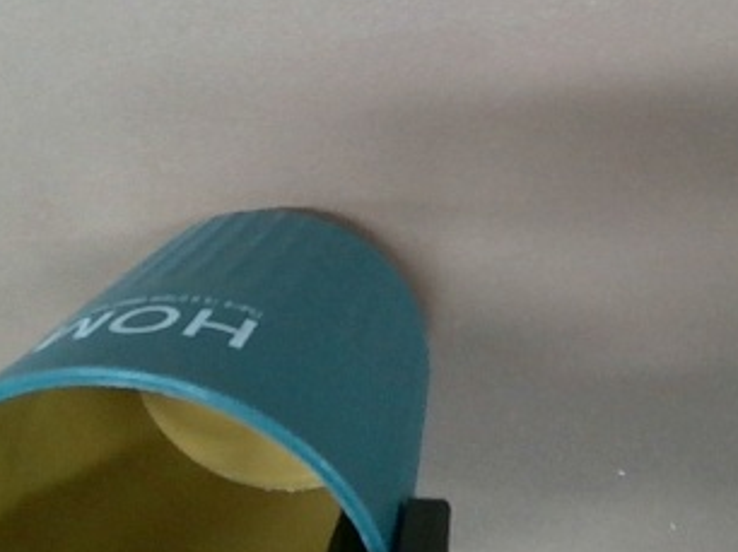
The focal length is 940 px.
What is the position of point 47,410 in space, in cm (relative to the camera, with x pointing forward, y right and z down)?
(18.4, -6.0, 2.5)

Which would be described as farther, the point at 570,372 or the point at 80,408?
the point at 570,372

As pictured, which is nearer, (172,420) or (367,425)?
(367,425)

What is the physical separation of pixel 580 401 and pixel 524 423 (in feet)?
0.051

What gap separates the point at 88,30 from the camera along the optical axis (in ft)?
0.725

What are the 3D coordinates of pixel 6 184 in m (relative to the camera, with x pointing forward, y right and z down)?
(0.239, -0.089, -0.023)

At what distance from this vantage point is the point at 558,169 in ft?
0.704

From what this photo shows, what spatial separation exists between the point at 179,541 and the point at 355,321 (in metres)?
0.064

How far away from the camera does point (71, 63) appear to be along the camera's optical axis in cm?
22.5

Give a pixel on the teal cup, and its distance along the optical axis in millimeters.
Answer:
(252, 345), 144 millimeters

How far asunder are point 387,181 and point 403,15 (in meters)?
0.039

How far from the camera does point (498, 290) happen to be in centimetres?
22.8

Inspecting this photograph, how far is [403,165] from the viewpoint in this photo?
0.723ft

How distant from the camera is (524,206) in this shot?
0.219m

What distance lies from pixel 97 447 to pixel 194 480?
2.6 cm

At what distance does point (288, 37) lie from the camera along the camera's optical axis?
0.214 m

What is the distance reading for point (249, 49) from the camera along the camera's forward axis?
216mm

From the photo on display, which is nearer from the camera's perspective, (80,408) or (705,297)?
(80,408)
